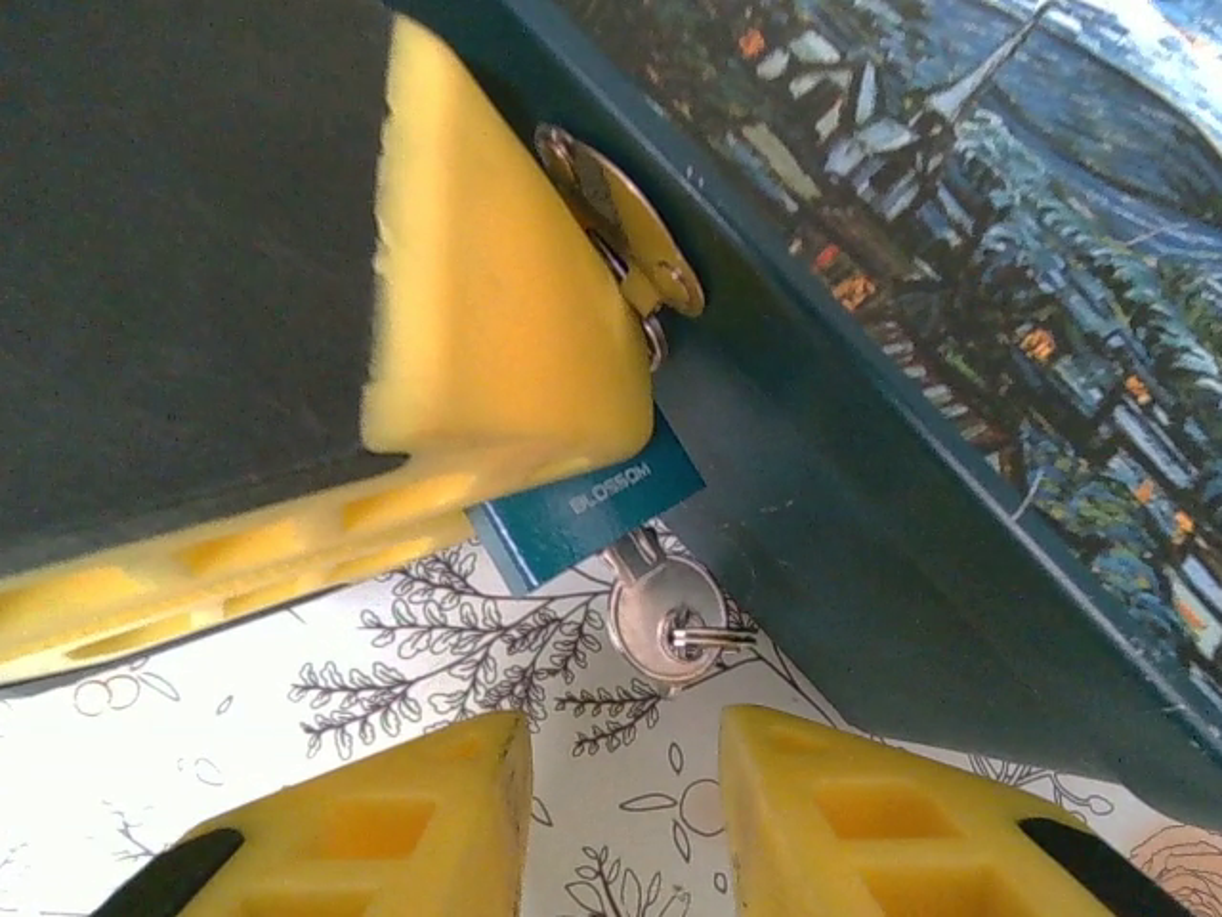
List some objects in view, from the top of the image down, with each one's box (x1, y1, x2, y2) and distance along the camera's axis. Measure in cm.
dark teal painted box: [397, 0, 1222, 825], 6.0 cm
silver key: [603, 527, 754, 695], 12.9 cm

